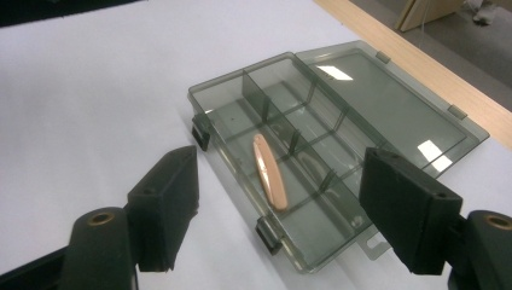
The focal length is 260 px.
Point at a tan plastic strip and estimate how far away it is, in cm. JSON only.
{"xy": [266, 160], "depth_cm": 25.3}
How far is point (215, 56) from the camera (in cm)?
35.0
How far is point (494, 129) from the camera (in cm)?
33.4
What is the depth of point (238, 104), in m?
0.303
